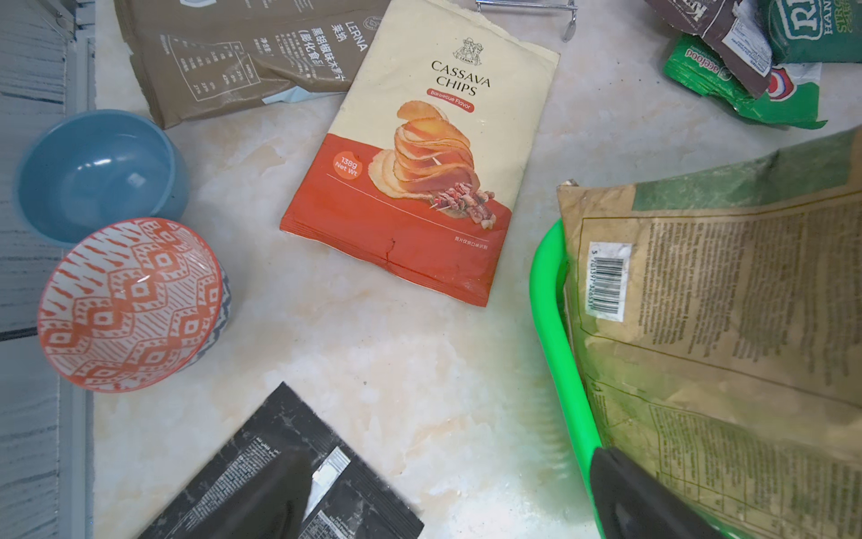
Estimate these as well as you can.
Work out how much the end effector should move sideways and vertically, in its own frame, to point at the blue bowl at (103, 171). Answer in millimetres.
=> 295 mm to the left, then 52 mm up
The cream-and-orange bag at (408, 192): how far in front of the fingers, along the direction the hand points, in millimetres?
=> about 225 mm
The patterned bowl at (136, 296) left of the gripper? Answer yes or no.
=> yes
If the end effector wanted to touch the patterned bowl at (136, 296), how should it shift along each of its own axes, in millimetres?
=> 240 mm to the left, then 27 mm down, then 145 mm forward
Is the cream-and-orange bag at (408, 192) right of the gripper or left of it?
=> left
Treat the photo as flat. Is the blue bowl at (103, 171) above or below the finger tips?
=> above
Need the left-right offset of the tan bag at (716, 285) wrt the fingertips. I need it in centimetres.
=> 14.1 cm to the right
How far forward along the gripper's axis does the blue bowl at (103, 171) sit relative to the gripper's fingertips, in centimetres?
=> about 21.5 cm
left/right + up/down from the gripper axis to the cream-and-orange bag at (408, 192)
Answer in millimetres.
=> 29 mm to the left, then 33 mm up
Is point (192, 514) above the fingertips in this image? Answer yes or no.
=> no
